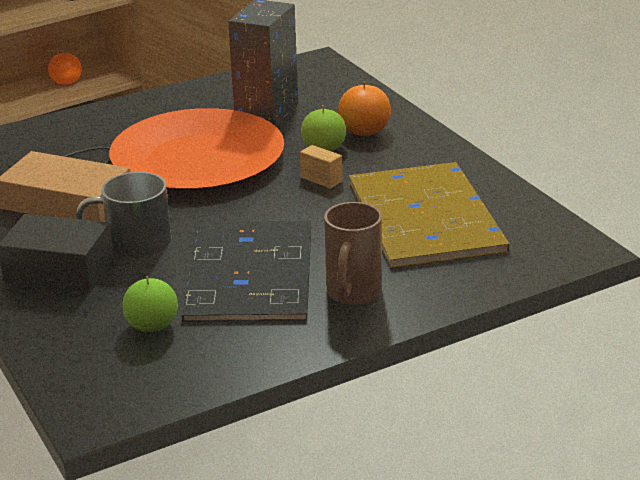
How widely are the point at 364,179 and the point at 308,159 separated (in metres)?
0.084

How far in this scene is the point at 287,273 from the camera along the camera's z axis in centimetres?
164.8

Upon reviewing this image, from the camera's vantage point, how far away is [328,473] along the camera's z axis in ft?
9.010

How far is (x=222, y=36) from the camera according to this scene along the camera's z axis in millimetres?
2707

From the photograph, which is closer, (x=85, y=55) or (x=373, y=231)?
(x=373, y=231)

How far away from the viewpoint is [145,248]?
170.6 cm

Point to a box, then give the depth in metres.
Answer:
(56, 252), 1.620 metres

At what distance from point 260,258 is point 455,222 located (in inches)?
10.50

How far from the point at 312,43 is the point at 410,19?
0.421m

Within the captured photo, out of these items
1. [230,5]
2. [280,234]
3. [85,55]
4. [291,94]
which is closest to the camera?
[280,234]

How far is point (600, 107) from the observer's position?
13.833 feet

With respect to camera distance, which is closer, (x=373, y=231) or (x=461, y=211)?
(x=373, y=231)

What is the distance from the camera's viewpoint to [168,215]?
1723mm

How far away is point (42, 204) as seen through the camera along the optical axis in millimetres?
1794

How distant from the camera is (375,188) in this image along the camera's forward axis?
5.986 ft

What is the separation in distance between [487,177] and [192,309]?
516 mm

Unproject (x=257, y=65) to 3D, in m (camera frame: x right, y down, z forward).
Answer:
(-0.094, -0.263, 1.976)

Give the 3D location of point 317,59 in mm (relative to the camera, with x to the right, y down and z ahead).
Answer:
(-4, -309, 2246)
